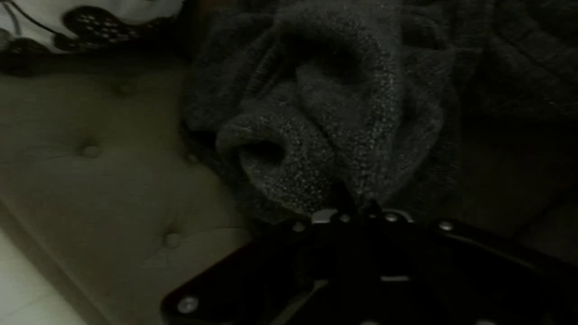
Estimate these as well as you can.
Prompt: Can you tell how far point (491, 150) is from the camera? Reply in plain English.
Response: Close to 40.9 centimetres.

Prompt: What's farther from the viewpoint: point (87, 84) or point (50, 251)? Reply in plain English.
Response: Point (87, 84) lies farther out.

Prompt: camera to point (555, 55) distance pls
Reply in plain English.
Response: I'd say 34.0 centimetres.

